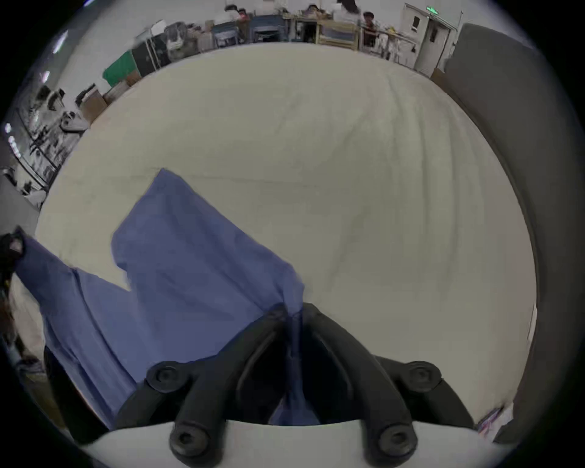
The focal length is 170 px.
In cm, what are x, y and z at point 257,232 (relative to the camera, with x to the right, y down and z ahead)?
(-3.0, -0.2, 14.6)

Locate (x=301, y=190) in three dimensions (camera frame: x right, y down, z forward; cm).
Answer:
(0.8, -4.2, 16.1)

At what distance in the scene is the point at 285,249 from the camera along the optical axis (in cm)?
14.1

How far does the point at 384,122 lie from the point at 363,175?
5.60 inches

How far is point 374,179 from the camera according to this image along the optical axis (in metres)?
0.169

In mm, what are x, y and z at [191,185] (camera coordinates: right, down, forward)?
(-109, -53, 163)

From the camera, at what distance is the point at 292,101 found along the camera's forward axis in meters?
0.223

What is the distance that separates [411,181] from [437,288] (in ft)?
0.414

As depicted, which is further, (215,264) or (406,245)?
(215,264)

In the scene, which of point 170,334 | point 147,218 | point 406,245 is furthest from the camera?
point 147,218

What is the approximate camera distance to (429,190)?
16.8 centimetres

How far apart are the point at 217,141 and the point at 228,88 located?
0.187 metres

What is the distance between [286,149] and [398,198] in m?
0.134

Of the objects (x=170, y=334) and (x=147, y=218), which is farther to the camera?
(x=147, y=218)

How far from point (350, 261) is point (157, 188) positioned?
0.245 meters

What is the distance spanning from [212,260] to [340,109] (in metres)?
0.282

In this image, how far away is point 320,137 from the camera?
191mm

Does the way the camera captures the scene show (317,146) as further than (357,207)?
Yes

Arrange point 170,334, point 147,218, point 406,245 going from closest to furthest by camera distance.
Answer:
1. point 406,245
2. point 170,334
3. point 147,218

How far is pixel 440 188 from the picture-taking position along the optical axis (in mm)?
171

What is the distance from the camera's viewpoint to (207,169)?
0.170 metres

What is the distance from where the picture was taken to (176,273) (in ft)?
0.590

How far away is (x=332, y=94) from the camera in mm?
240
